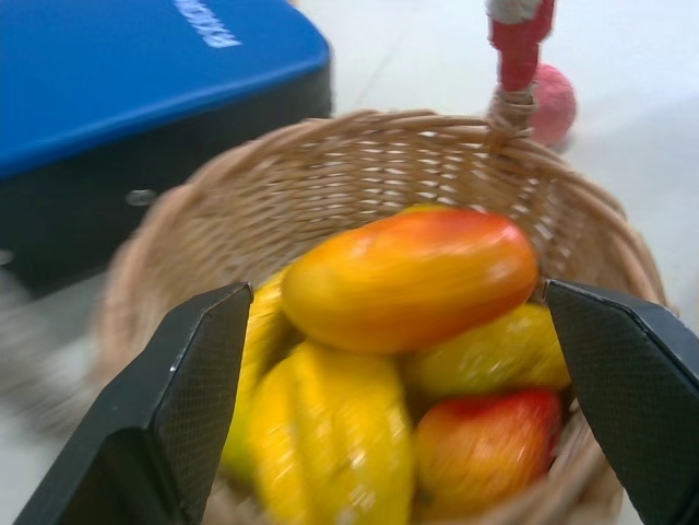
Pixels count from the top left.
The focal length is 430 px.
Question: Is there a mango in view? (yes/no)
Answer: Yes

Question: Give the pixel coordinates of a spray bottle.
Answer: This image doesn't seem to have a spray bottle in it.

